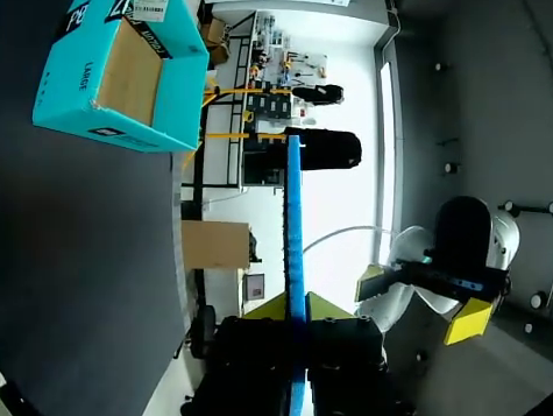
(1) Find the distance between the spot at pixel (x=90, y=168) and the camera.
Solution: 37 cm
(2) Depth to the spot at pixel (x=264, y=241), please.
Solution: 315 cm
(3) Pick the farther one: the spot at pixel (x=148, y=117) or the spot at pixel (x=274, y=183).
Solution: the spot at pixel (x=274, y=183)
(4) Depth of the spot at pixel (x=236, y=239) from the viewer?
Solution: 236 cm
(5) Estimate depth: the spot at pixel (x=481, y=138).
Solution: 195 cm
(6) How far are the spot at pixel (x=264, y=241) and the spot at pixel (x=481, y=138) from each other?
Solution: 295 cm
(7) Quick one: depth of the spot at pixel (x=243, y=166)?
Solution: 259 cm
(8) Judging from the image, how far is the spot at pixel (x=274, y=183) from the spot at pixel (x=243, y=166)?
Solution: 39 cm
